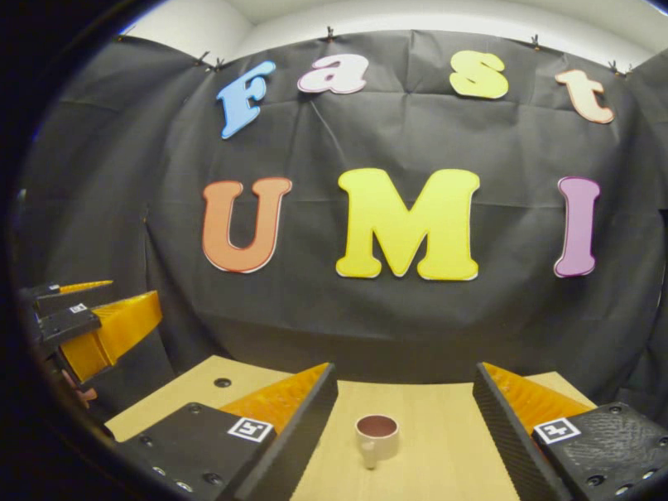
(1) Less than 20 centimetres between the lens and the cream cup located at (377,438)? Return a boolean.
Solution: False
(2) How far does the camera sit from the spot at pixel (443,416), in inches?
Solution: Somewhere near 18.9 inches.
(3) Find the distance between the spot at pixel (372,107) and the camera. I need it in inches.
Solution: 27.6 inches from the camera.
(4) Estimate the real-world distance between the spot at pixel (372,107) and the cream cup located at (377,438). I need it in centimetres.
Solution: roughly 92.9 centimetres
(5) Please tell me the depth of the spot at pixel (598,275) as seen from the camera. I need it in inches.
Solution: 18.0 inches from the camera.
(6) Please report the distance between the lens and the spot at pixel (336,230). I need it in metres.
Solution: Approximately 0.704 metres.
